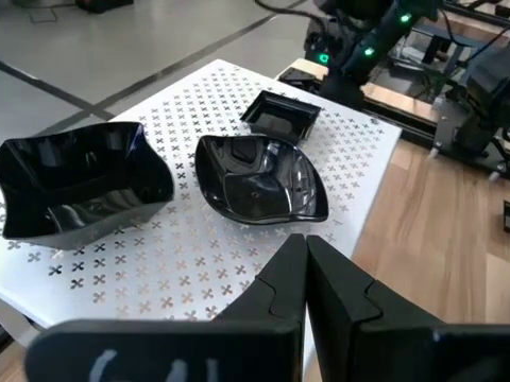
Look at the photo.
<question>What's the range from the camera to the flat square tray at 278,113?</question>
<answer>about 33.4 centimetres</answer>
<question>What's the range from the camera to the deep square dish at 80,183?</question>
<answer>about 23.4 centimetres</answer>
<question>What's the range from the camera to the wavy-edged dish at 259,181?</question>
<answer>about 24.7 centimetres</answer>
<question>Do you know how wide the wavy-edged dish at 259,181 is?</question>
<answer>about 8.1 centimetres</answer>
